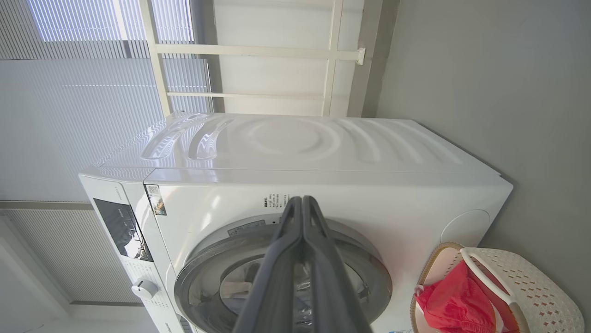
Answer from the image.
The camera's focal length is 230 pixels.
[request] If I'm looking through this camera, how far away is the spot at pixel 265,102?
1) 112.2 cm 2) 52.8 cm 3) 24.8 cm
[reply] 1)
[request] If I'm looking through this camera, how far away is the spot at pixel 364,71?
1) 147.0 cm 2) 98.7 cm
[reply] 2)
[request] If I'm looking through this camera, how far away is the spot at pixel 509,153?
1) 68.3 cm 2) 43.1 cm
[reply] 2)
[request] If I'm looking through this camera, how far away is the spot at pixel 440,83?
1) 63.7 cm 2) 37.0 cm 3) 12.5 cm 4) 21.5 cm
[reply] 1)
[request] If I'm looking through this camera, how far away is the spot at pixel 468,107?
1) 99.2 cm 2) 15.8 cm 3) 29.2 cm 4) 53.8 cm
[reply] 4)
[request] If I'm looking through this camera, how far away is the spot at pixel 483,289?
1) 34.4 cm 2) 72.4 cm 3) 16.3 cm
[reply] 1)
